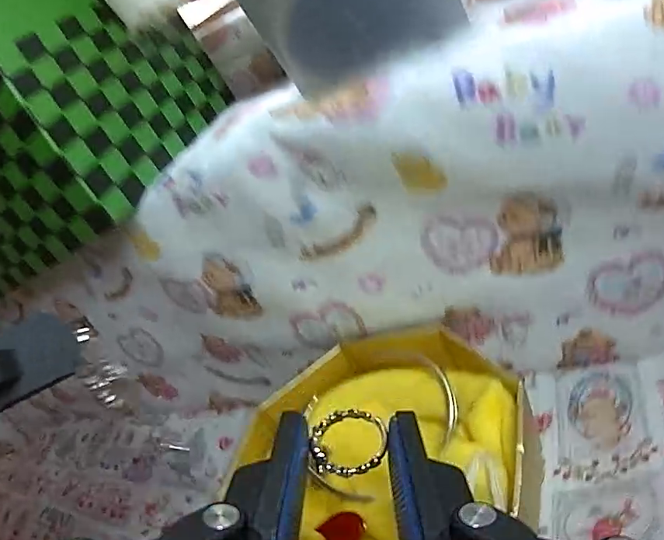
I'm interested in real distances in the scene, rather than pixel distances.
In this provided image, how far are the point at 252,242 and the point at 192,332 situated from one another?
0.262ft

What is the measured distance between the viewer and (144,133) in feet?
0.670

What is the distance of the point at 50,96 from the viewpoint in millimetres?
159

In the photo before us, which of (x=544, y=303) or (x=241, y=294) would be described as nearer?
(x=544, y=303)

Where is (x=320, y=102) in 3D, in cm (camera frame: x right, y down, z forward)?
(-0.4, -5.7, 15.6)

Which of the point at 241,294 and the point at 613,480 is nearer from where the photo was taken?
the point at 613,480

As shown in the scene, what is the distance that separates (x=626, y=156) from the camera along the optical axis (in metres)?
0.124

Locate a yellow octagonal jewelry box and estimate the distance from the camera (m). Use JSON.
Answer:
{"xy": [529, 440], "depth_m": 0.143}

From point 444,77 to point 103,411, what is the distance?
355mm

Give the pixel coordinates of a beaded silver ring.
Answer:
(349, 444)

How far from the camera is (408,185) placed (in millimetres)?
160

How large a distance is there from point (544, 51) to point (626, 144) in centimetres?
3.7

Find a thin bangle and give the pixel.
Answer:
(448, 388)

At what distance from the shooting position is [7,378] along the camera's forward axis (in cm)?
10.0

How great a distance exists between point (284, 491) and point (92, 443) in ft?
1.046

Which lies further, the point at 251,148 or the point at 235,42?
the point at 235,42

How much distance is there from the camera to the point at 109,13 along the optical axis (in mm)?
191

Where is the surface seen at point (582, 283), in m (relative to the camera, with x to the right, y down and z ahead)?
(0.097, 0.004, 0.166)

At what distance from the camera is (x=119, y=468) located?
287 mm

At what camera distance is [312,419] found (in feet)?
0.645
